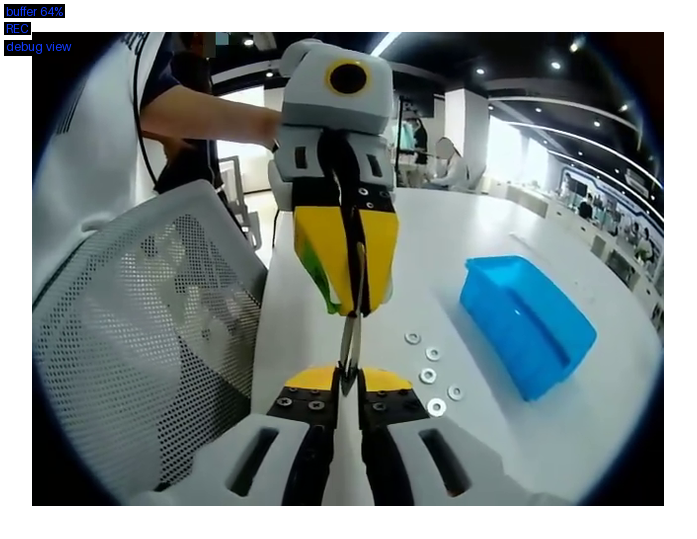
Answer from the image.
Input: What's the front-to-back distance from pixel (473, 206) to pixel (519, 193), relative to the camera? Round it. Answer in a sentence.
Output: Pixel (519, 193) is farther by 57 inches.
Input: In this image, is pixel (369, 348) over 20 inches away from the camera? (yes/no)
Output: No.
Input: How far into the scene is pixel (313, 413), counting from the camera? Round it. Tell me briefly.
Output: Looks like 3 inches.
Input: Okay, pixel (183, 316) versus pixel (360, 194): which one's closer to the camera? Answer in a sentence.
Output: Pixel (360, 194) is closer.
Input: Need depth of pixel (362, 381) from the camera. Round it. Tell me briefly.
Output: 4 inches or so.
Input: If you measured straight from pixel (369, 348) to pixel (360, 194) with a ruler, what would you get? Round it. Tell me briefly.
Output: Approximately 5 inches.
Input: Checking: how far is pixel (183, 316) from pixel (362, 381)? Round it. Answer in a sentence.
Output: I'd say 6 inches.
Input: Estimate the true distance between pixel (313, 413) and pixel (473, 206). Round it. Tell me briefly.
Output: Roughly 31 inches in a straight line.
